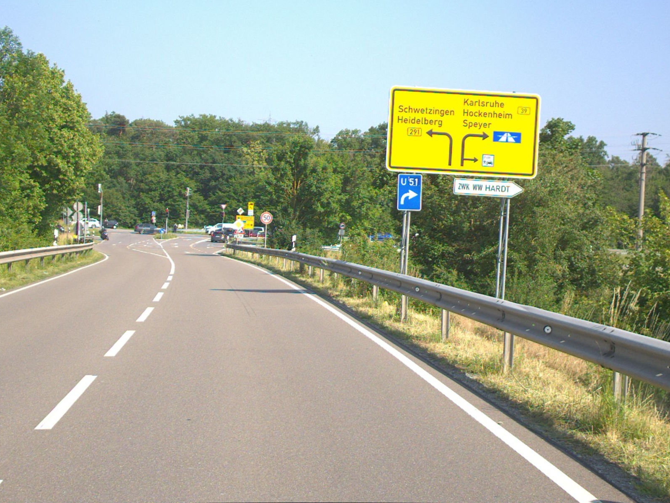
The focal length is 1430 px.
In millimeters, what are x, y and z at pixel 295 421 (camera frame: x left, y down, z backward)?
(301, 1299, -11072)

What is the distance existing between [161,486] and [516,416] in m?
3.90

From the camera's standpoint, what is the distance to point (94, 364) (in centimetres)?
1544

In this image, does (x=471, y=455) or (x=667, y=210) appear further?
(x=667, y=210)

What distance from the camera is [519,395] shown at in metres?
12.7

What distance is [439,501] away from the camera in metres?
7.85

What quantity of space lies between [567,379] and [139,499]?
8412 millimetres

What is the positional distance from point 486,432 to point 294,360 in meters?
5.71

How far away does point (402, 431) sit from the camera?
10.5 m

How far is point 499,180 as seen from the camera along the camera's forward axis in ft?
120

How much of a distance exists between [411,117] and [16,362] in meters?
15.7

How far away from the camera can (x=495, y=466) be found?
901cm

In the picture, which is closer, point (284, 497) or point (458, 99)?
point (284, 497)

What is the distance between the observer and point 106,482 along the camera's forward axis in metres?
8.34

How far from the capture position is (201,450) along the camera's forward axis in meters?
9.68

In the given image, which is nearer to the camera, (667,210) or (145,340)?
(145,340)

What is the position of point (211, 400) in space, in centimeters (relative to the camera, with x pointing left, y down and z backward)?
(106, 127, -1232)

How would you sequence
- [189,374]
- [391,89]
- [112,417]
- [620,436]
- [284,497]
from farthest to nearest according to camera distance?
[391,89]
[189,374]
[112,417]
[620,436]
[284,497]

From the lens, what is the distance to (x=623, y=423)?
1041 centimetres

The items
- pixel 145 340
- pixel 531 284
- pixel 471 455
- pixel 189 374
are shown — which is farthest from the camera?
pixel 531 284

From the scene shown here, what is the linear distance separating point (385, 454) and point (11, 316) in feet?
48.8

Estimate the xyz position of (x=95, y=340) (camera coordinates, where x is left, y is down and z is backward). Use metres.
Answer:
(3.10, 1.14, -18.54)

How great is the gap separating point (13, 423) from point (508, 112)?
67.6 feet
